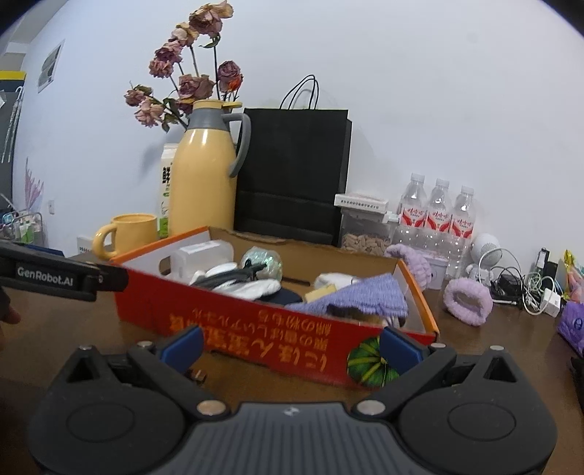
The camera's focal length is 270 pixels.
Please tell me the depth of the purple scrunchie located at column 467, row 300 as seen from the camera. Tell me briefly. About 36.5 cm.
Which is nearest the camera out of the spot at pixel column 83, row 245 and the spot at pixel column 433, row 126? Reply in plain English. The spot at pixel column 433, row 126, by the look of it.
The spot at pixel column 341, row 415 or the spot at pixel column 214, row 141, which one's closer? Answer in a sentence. The nearer one is the spot at pixel column 341, row 415.
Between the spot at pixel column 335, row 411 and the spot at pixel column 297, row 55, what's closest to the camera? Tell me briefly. Should be the spot at pixel column 335, row 411.
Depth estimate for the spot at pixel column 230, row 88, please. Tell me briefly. Looks like 43.2 cm.
